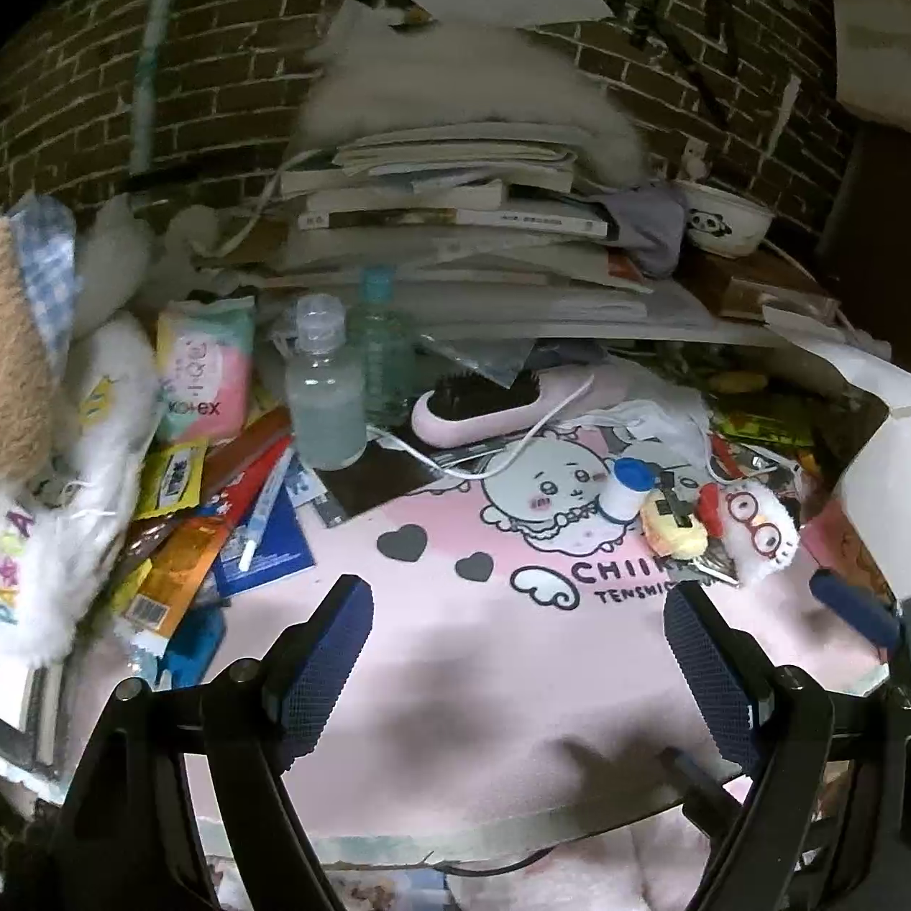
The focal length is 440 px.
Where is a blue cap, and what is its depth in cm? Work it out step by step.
Location: (632, 472)
Endpoints: (614, 464), (654, 484)
Size in pixels = √((654 - 614)² + (484 - 464)²) = 45 px
Actual size ≈ 2.9 cm
Depth = focal length × actual size / size in pixels = 440 × 2.9 / 45 = 28.4 cm
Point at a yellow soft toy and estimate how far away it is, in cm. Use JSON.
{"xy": [674, 526], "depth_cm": 26.3}
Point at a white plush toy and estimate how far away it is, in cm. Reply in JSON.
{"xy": [758, 530], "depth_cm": 24.7}
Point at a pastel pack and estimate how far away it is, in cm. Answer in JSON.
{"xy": [203, 368], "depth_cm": 22.0}
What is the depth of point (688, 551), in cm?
25.7
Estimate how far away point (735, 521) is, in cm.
25.7
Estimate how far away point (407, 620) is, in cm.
20.8
